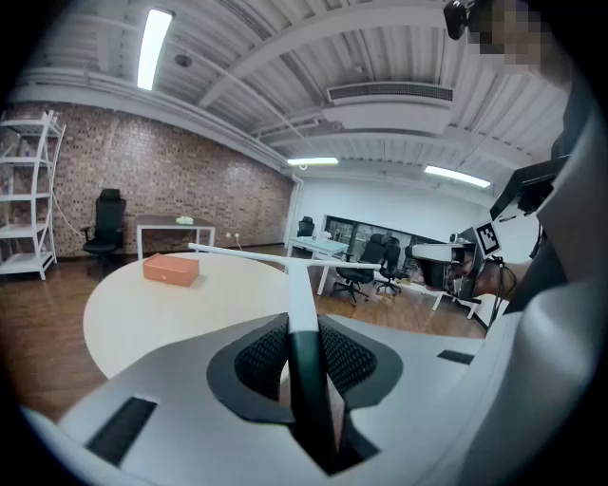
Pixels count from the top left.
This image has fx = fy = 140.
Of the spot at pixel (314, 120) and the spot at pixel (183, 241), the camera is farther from the spot at pixel (183, 241).
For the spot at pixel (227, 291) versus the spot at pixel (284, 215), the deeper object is the spot at pixel (284, 215).
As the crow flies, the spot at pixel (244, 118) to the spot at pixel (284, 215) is 3.10 metres.
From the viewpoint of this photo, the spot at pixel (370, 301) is 2.28 metres away.
